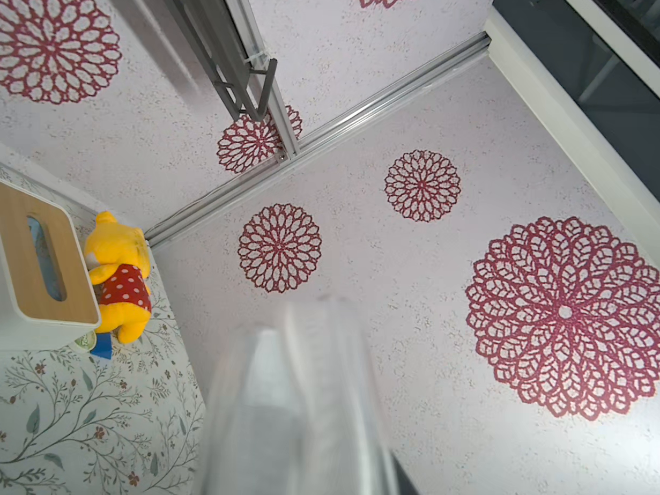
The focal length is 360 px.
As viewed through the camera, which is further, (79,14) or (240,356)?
(79,14)

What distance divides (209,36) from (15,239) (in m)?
0.316

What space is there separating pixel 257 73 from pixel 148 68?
0.539 feet

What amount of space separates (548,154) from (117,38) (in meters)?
0.853

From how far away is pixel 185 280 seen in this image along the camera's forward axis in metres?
0.868

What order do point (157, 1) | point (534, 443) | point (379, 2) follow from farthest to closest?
point (534, 443) > point (379, 2) > point (157, 1)

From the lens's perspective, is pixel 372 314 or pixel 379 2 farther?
pixel 372 314

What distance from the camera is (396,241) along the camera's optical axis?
2.740 ft

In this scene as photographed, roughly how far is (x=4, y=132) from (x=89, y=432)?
417 millimetres

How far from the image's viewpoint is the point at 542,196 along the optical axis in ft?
2.673

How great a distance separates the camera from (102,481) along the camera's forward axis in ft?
1.312

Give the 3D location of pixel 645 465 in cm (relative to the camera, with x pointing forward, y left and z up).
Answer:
(68.1, -58.7, -38.2)

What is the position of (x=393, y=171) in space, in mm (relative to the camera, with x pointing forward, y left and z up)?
(869, -148, 167)

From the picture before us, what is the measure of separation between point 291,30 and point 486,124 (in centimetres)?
50.2

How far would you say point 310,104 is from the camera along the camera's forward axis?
31.27 inches

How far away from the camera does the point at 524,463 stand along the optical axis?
70.7cm

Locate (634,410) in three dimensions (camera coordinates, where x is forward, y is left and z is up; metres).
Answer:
(0.703, -0.582, -0.294)

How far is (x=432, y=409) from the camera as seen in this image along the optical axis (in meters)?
0.749

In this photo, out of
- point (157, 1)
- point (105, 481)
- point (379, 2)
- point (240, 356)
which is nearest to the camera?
point (240, 356)

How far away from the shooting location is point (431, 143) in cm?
87.2

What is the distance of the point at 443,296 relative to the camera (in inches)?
31.35

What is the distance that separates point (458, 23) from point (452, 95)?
13.9 centimetres

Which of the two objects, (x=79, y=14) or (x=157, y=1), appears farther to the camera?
(x=157, y=1)
